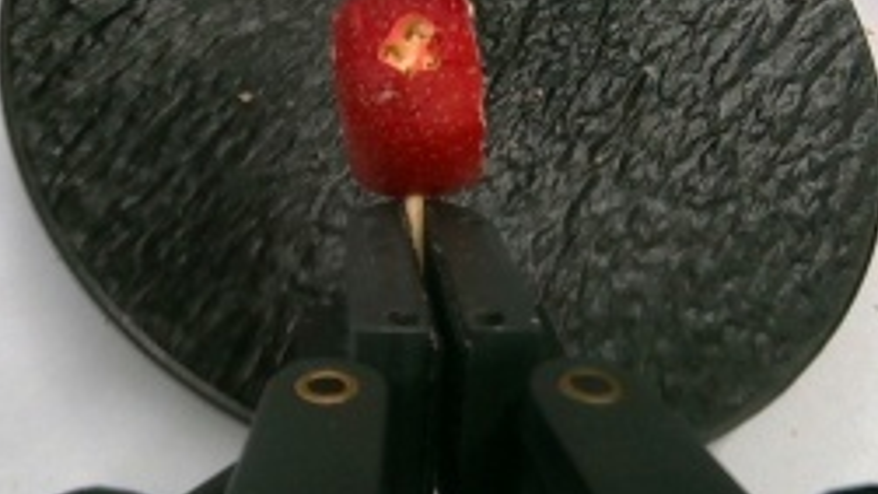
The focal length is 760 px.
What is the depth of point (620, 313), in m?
0.164
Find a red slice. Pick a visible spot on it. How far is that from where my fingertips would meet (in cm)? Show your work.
Where the fingertips would meet: at (401, 271), depth ~ 11.4 cm
Red slice: at (411, 75), depth ~ 8.9 cm
Forward = object depth - fingertip depth = 8.9 - 11.4 = -2.5 cm
Right of the fingertips ~ -0.1 cm
Down from the fingertips ~ -2.5 cm
Total distance = sqrt(forward**2 + right**2 + down**2) = sqrt((-2.5)**2 + (-0.1)**2 + (-2.5)**2) = 3.5 cm
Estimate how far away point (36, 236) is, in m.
0.169
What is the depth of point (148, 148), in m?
0.163
